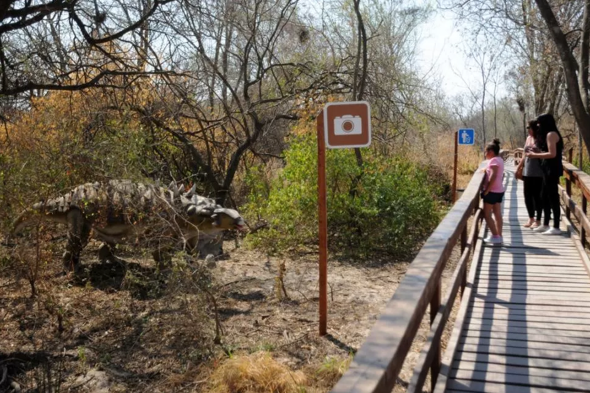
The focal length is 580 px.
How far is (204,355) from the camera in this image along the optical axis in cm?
564

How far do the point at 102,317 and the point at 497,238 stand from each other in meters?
4.88

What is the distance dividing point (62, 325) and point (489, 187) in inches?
208

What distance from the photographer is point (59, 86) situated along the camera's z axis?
6.59 m

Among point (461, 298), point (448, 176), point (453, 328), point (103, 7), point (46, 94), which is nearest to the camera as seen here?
point (453, 328)

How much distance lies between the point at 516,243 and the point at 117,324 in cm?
496

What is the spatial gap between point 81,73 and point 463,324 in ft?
29.8

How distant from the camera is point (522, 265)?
6.19 metres

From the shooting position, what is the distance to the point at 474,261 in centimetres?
607

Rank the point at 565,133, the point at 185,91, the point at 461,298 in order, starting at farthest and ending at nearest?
the point at 565,133 → the point at 185,91 → the point at 461,298

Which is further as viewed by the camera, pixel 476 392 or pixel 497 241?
pixel 497 241

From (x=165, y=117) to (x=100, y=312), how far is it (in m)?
5.82

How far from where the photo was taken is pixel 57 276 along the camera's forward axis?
27.1 ft

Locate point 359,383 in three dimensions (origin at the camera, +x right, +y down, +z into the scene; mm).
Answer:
(200, 577, 1781)

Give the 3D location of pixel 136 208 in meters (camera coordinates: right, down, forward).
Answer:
(-1.94, 0.15, 7.08)

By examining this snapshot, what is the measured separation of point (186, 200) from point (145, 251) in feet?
6.26

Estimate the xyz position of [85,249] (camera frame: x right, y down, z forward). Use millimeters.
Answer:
(-3673, 925, 10128)

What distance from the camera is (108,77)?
8.45 meters

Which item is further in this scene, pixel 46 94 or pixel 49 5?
pixel 46 94

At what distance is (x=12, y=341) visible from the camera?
6.26 meters

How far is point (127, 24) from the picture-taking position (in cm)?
805

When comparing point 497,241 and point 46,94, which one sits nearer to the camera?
point 497,241

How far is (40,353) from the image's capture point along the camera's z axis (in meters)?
5.92
